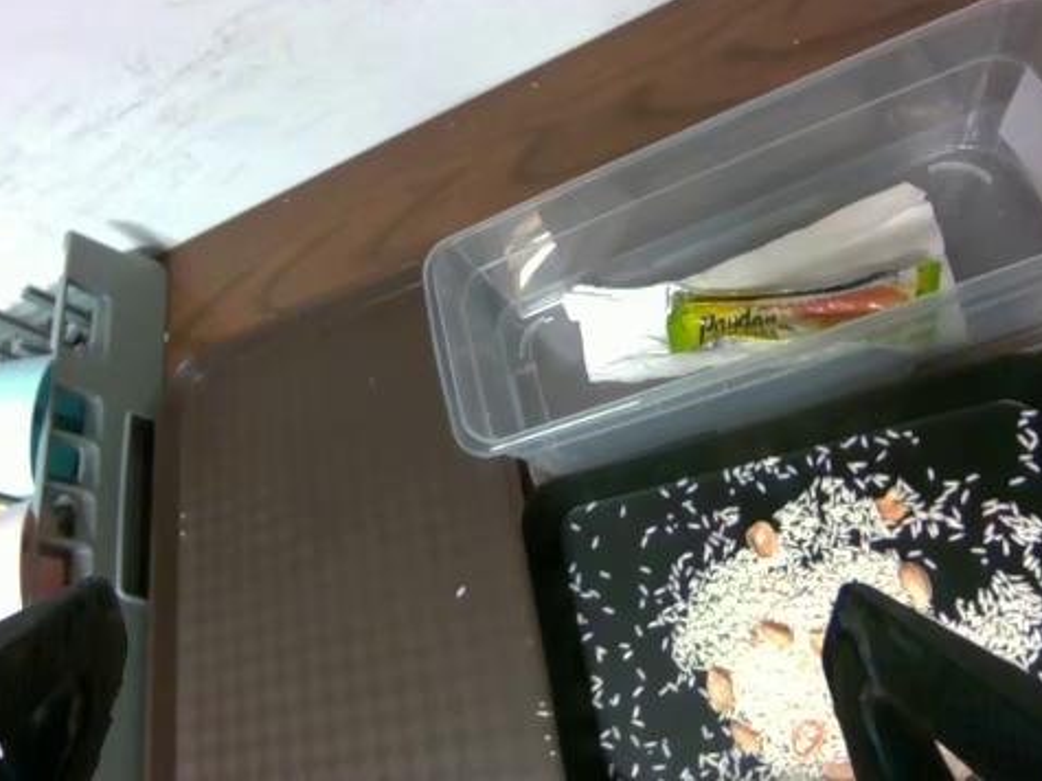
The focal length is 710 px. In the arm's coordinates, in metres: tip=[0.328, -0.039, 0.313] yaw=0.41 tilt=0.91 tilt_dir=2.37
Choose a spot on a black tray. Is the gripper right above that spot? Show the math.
Black tray: pixel (1025, 382)
Going straight down, the gripper lands at: (739, 669)
Error right in the picture ~ 0.148 m
Error up in the picture ~ 0.128 m
Picture right, in the arm's axes = (cos(yaw), sin(yaw)) = (cos(0.41), sin(0.41)) = (0.917, 0.399)
Picture up, in the arm's axes = (-sin(yaw), cos(yaw)) = (-0.399, 0.917)
Move = error right * picture right + error up * picture up = 0.148 * (0.917, 0.399) + 0.128 * (-0.399, 0.917) = (0.085, 0.176) m
New position = tip + move = (0.328, -0.039) + (0.085, 0.176) = (0.413, 0.137) m
Distance to move = sqrt(0.085**2 + 0.176**2) = 0.195 m
Lined up (within 0.02 m)? 0.195 >= 0.02, so no
